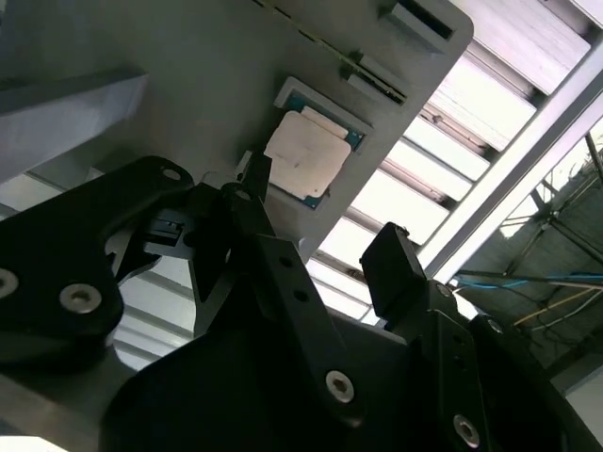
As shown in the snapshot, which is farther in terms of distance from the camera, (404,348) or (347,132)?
(347,132)

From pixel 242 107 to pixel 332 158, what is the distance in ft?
0.194

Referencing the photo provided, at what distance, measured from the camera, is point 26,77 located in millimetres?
207

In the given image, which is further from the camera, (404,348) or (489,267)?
(489,267)

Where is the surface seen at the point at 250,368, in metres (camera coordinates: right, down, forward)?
(-0.009, 0.027, 0.069)

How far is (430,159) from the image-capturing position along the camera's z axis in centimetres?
23.6

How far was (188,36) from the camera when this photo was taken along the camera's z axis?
19.7 cm

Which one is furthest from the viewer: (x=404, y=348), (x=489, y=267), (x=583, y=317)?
(x=583, y=317)

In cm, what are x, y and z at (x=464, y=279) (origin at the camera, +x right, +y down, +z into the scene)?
(52.9, 17.7, 119.0)

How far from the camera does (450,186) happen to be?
24.4 cm

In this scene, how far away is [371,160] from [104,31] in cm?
16.4

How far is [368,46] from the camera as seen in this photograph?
19.9 cm

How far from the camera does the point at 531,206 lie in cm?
114.1

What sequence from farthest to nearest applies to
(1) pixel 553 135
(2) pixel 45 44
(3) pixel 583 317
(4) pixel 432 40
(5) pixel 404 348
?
1. (3) pixel 583 317
2. (1) pixel 553 135
3. (2) pixel 45 44
4. (4) pixel 432 40
5. (5) pixel 404 348

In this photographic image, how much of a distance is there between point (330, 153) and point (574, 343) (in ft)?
5.399

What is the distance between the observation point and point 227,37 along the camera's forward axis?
197mm

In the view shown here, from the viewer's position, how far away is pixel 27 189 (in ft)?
0.800

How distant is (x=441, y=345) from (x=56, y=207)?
0.088 metres

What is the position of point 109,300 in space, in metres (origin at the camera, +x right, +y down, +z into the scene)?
(-0.032, 0.013, 0.063)

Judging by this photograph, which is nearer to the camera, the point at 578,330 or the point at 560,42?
the point at 560,42

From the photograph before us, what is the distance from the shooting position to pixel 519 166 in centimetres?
23.7

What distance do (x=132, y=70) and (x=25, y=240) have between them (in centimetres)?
17.1

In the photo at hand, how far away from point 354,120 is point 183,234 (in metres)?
0.133
